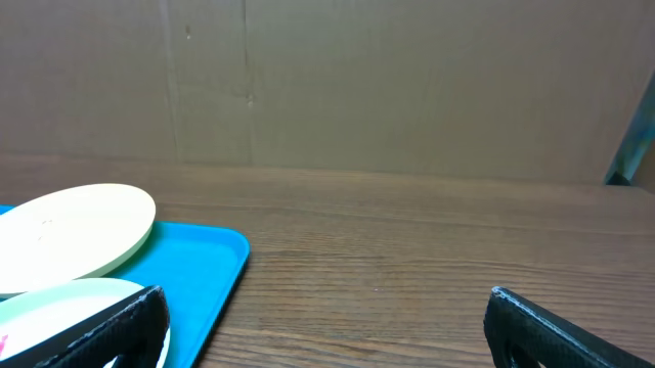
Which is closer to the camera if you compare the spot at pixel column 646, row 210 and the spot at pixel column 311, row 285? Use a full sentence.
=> Of the two, the spot at pixel column 646, row 210 and the spot at pixel column 311, row 285, the one nearest the camera is the spot at pixel column 311, row 285.
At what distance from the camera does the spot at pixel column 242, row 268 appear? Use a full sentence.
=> The depth of the spot at pixel column 242, row 268 is 354 millimetres.
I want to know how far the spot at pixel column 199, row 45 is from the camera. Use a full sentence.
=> The range from the camera to the spot at pixel column 199, row 45 is 558 millimetres.
